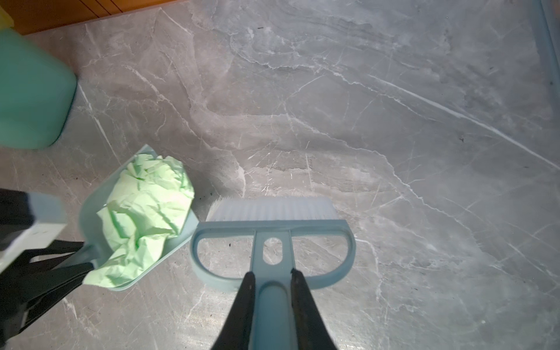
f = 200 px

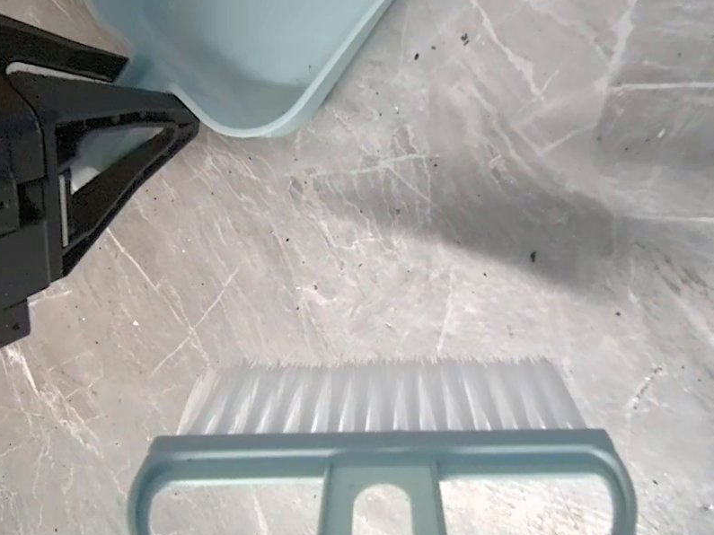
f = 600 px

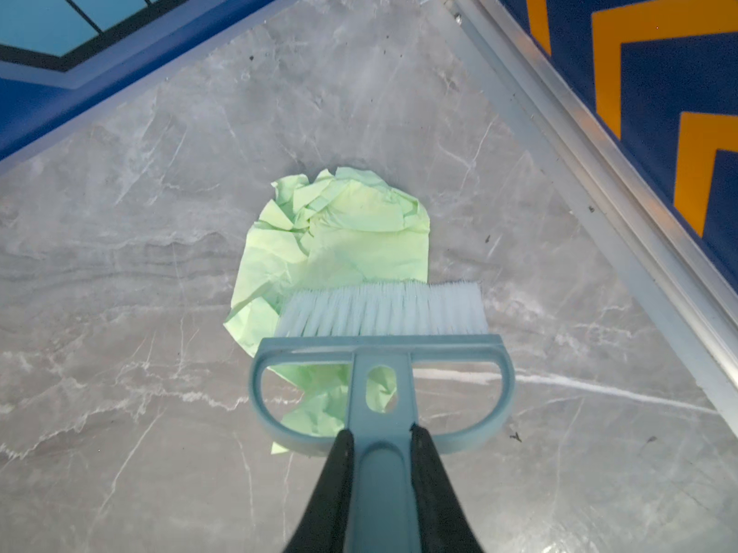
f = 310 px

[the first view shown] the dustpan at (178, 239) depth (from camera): 234 millimeters
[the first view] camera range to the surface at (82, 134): 390 millimeters
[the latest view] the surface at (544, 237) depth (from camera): 170 millimeters
